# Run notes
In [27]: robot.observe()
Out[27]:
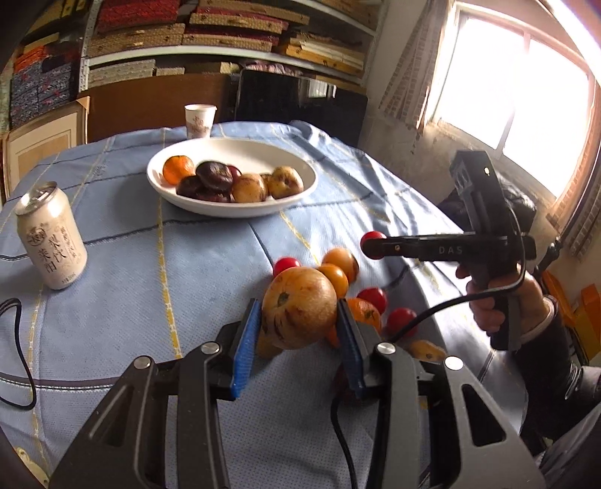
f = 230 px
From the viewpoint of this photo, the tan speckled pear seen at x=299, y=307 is 10.9 centimetres away.
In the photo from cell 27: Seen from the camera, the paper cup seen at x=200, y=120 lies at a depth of 41.2 centimetres.
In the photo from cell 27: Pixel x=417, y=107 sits 112.5 centimetres from the camera.
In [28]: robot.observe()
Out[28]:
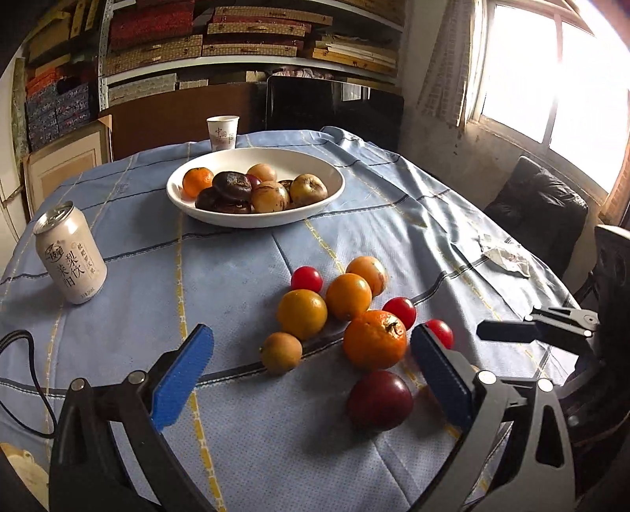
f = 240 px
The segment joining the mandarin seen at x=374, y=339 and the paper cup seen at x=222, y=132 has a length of 48.7 centimetres.
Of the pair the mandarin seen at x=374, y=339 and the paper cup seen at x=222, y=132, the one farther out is the paper cup.
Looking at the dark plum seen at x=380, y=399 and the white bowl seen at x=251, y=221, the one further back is the white bowl.
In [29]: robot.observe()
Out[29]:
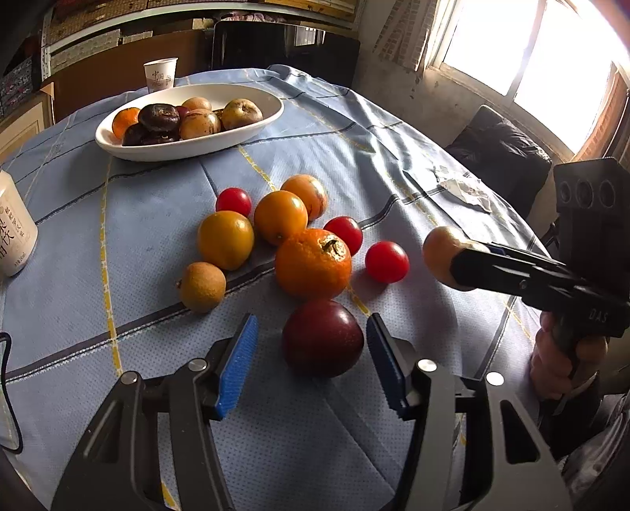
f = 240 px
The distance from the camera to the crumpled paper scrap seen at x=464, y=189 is 30.7 centimetres.
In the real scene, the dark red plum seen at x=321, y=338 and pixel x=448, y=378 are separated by 5.7 centimetres, point to point.
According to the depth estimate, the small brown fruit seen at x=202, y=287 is 11.9 centimetres from the camera.
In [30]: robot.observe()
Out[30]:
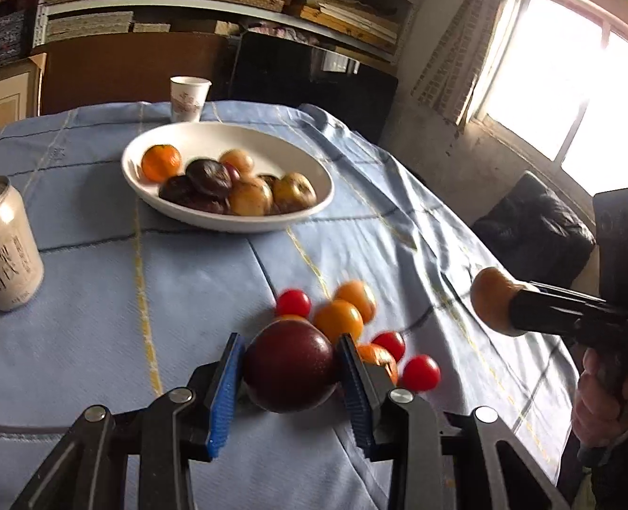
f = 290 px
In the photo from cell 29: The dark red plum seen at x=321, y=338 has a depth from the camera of 10.3 centimetres.
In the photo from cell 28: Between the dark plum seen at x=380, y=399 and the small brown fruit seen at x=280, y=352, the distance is 6.9 centimetres.
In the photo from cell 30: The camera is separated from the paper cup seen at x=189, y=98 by 41.0 centimetres.
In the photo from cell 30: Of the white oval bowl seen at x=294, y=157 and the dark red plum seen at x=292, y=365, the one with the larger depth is the white oval bowl.
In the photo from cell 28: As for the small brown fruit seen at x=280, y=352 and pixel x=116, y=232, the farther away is pixel x=116, y=232.
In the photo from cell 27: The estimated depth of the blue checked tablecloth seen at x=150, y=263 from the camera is 19.1 centimetres.
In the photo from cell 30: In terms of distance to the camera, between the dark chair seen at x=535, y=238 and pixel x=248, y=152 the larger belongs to the dark chair seen at x=535, y=238.
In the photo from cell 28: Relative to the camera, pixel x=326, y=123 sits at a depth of 126.2 centimetres.
